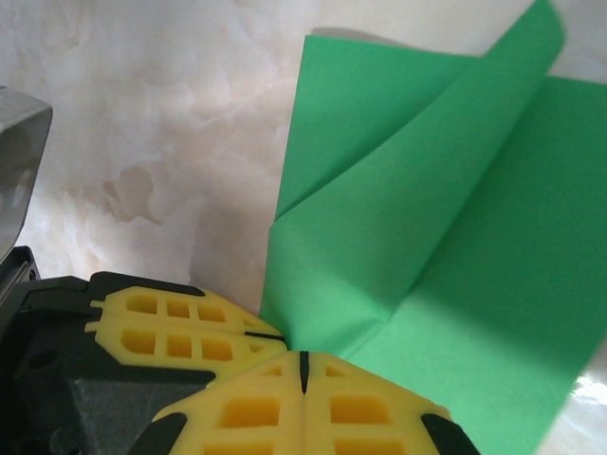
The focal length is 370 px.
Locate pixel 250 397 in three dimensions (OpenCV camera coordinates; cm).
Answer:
(-1.0, 3.2, 7.1)

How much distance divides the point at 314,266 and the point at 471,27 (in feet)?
0.265

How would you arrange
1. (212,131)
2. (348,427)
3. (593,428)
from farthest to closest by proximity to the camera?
(212,131), (593,428), (348,427)

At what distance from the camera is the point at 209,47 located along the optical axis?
0.132 m

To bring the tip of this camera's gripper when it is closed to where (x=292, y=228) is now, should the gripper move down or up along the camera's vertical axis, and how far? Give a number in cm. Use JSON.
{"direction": "up", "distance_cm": 3.6}

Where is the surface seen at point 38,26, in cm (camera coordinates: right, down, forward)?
(-13.5, -10.4, 18.8)

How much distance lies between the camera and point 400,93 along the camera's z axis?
10.0 cm

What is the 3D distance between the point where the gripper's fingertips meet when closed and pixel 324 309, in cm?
3.6

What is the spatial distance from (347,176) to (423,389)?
7.0 cm

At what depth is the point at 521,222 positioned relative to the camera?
91mm

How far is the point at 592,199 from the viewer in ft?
0.271

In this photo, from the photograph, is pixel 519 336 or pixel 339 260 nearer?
pixel 519 336

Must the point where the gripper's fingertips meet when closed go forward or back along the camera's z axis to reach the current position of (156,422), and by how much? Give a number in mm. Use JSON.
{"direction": "back", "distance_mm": 31}

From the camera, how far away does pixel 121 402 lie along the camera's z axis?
95 millimetres

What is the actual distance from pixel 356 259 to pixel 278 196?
1.37 inches

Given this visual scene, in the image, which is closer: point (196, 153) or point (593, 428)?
point (593, 428)

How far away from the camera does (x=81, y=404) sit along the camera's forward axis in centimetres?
9.2

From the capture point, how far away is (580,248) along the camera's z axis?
86 mm

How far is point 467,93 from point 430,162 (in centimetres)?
1.9

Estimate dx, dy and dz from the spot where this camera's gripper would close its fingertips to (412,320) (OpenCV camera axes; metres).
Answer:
(0.032, -0.008, 0.019)

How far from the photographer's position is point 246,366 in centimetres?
11.6

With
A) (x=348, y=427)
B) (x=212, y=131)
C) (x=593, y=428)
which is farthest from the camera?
(x=212, y=131)

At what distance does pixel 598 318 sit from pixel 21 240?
0.312 m

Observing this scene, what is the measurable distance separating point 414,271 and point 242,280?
0.226 feet

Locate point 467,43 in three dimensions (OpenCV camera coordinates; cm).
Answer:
(4.0, -4.6, 9.0)

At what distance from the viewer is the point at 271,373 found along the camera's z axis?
8.0 cm

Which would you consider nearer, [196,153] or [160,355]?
[160,355]
